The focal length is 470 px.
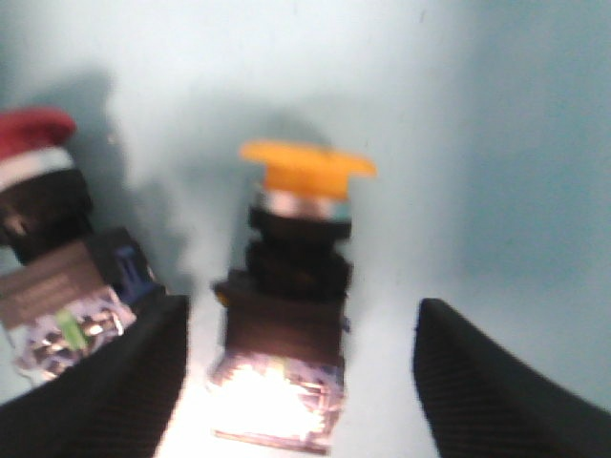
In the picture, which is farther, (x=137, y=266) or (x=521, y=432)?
(x=137, y=266)

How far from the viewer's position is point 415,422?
0.539 feet

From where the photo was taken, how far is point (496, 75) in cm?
15.2

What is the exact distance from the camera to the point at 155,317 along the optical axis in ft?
0.32

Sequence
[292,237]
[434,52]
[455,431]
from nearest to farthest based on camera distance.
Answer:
[455,431], [292,237], [434,52]

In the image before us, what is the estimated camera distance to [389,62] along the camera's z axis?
15.4cm

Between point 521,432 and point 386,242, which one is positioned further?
point 386,242

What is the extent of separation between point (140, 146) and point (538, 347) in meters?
0.15

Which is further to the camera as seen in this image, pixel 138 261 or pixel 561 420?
pixel 138 261

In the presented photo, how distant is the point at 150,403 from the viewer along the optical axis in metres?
0.09

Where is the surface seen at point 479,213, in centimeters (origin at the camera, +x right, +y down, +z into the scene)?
(5.8, -0.2, 15.6)

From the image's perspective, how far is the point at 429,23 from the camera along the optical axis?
0.501 ft

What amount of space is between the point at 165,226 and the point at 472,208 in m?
0.10

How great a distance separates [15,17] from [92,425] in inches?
5.79

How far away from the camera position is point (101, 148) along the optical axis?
0.16 meters

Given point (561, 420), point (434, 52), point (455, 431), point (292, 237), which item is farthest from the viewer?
point (434, 52)

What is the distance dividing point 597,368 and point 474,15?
0.397ft

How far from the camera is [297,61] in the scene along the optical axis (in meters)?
0.16

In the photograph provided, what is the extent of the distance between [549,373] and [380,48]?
0.12 metres

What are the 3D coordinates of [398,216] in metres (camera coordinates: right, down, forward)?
(0.032, -0.001, 0.158)

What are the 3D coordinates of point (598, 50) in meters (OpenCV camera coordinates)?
(0.093, -0.053, 0.149)

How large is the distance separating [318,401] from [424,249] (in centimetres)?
6.1

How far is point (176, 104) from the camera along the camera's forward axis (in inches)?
6.26
